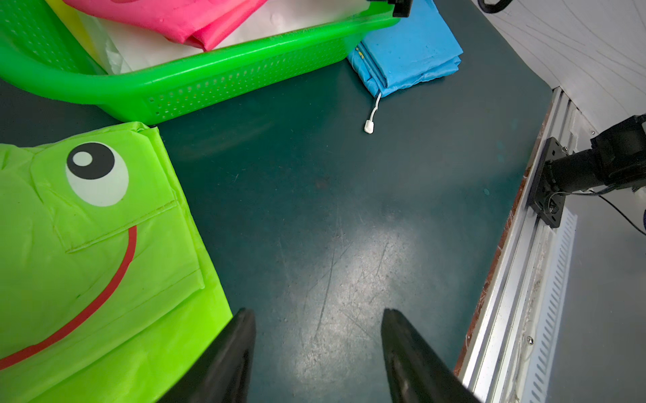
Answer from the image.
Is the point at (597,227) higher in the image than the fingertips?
Yes.
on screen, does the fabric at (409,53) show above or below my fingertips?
The fabric at (409,53) appears above the fingertips in the image.
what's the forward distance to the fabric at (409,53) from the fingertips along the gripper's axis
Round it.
Something like 34 centimeters.
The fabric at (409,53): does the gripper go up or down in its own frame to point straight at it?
Move the gripper up.
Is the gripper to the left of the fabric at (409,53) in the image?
yes
